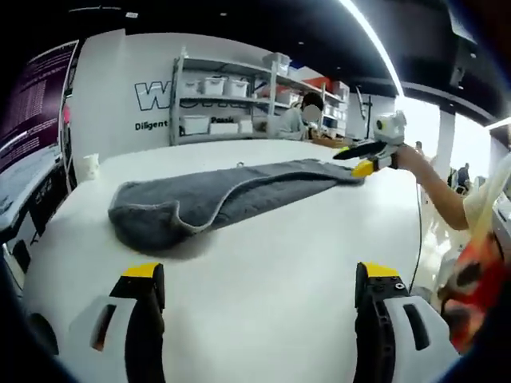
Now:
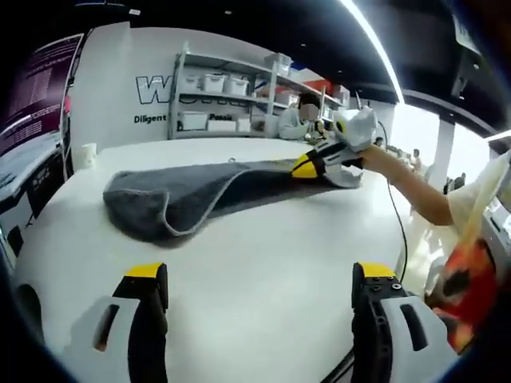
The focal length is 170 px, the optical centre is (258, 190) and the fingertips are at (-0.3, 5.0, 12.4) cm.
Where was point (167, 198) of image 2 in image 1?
[177, 209]
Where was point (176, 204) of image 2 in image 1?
[188, 217]
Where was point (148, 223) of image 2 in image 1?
[158, 237]
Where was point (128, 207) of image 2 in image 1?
[136, 221]
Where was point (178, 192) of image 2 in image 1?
[187, 203]
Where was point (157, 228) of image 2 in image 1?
[167, 242]
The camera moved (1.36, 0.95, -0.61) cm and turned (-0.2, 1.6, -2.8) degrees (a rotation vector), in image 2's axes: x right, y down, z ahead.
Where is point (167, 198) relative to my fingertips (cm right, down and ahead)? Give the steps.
Same point in image 1: (177, 209)
Lens distortion: small
With the camera's turn undone = (177, 209) rotated by (0.2, -1.6, 2.8) degrees = (170, 205)
Shift in y = 205 - 198 = 7 px, too small to triangulate
Estimated depth ≈ 20.5 cm
Right of the camera ≈ -12.3 cm
Down from the camera ≈ 1.1 cm
From the fingertips = (right, down, depth) - fingertips = (-12.3, 1.1, 20.5) - (-0.3, 5.0, 12.4) = (-12.0, -3.9, 8.1) cm
Between the fingers? no
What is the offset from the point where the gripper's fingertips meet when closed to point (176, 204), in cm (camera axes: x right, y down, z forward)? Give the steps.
Same point in image 1: (188, 217)
Lens distortion: small
With the camera's turn undone = (188, 217) rotated by (0.2, -1.6, 2.8) degrees = (181, 213)
Shift in y = 213 - 204 = 9 px, too small to triangulate
Estimated depth ≈ 23.7 cm
Right of the camera ≈ -12.6 cm
Down from the camera ≈ 2.1 cm
From the fingertips = (right, down, depth) - fingertips = (-12.6, 2.1, 23.7) - (-0.3, 5.0, 12.4) = (-12.3, -2.9, 11.3) cm
Between the fingers? no
